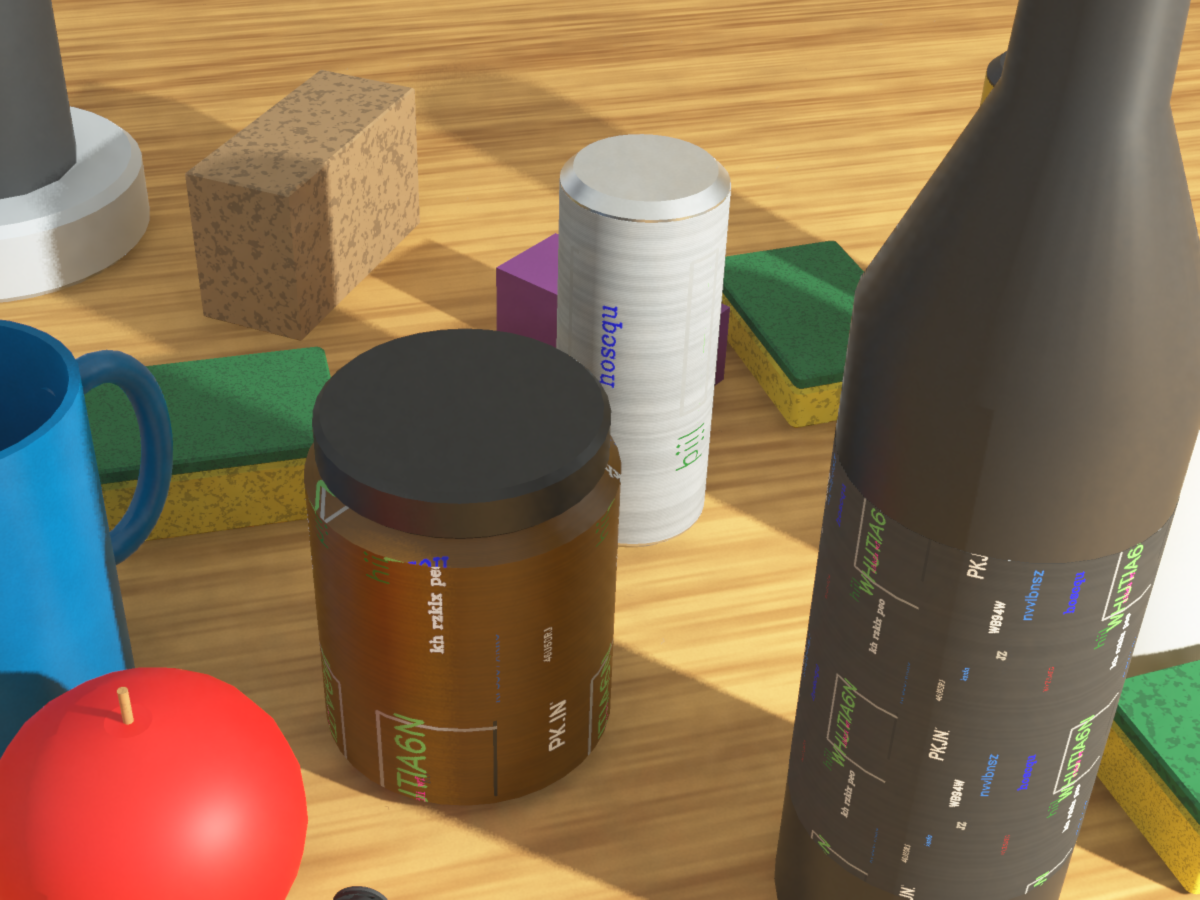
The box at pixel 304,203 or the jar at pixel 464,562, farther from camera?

The box.

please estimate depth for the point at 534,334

665 millimetres.

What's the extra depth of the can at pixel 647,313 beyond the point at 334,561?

77 millimetres.

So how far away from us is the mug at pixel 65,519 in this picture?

453 millimetres.

